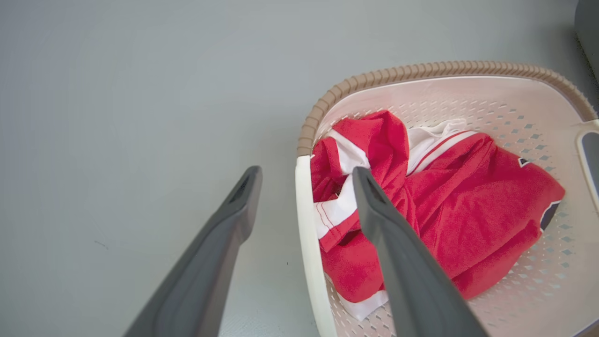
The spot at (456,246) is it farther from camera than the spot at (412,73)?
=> yes
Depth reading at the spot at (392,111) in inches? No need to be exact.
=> 8
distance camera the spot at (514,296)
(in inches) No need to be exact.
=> 8
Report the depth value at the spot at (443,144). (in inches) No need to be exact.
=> 10
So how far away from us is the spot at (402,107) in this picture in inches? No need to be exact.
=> 8
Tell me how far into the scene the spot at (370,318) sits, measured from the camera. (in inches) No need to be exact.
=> 8
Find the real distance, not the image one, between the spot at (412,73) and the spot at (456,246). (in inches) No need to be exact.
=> 7
